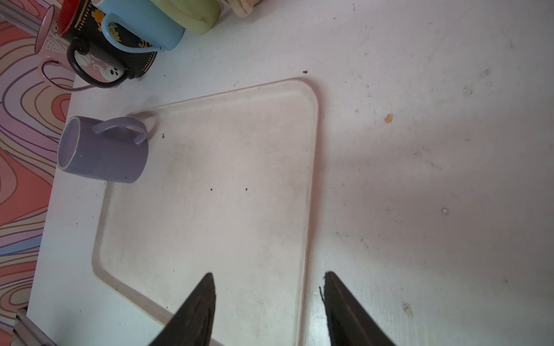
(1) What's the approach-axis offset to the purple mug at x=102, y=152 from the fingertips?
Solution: 7.8in
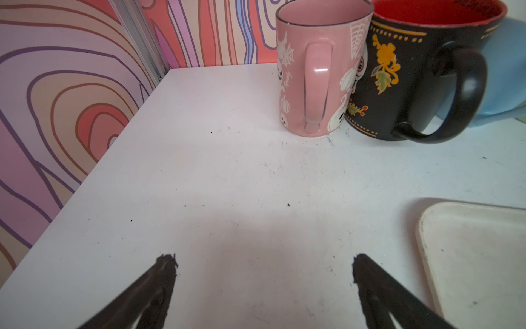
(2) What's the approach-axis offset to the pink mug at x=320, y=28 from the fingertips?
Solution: 4.3in
